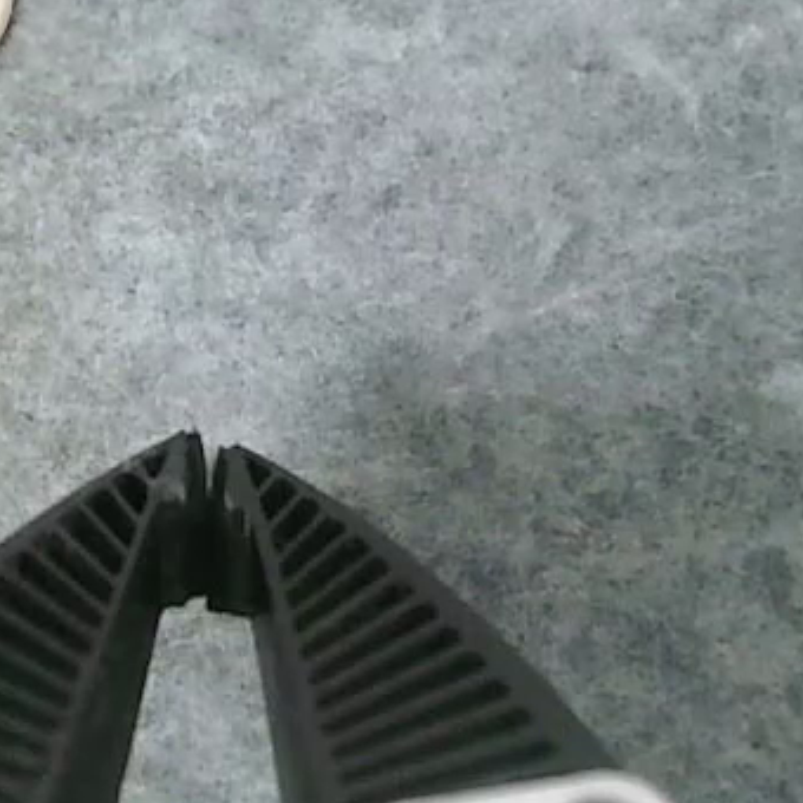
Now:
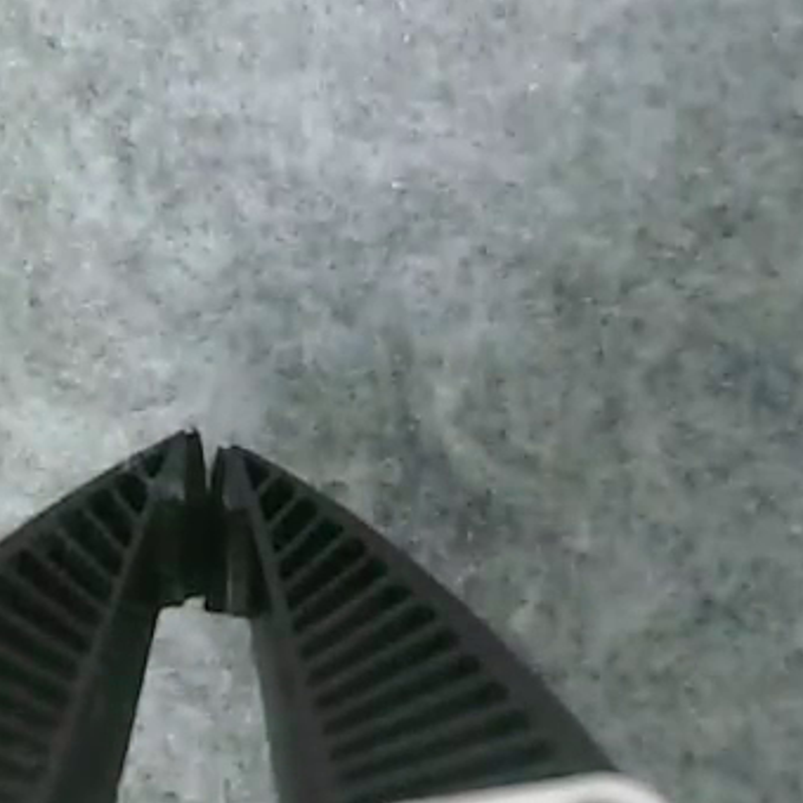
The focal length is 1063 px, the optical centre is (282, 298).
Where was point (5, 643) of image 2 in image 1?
on the gripper
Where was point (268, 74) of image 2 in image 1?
[213, 421]
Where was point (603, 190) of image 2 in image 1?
[502, 490]
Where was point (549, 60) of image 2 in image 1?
[442, 385]
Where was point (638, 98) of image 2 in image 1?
[520, 408]
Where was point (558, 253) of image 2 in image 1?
[473, 550]
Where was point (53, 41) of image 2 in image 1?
[35, 414]
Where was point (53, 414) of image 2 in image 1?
hidden
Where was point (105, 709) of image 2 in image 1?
on the gripper
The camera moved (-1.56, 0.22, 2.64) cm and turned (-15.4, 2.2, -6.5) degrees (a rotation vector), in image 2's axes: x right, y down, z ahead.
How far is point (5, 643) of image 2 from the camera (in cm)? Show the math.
Same point in image 1: it moves with the camera, so can't triangulate
Estimated depth ≈ 9.6 cm
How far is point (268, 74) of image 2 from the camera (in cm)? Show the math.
Same point in image 1: (213, 421)
Lens distortion: small
Without the rotation = (213, 421) rotated by (15.4, -2.2, 6.5) degrees = (174, 123)
Shift in x = 174 − 268 = -94 px
Pixels from centre = 174 − 282 = -108 px
Depth = (focal length × move right − pixels from centre × move ahead) / shift = (1063 × (-1.56) − (-108) × 2.64) / (-94) = (-1658.28 − (-285.12)) / (-94) = -1373.16 / (-94) = 14.6 cm
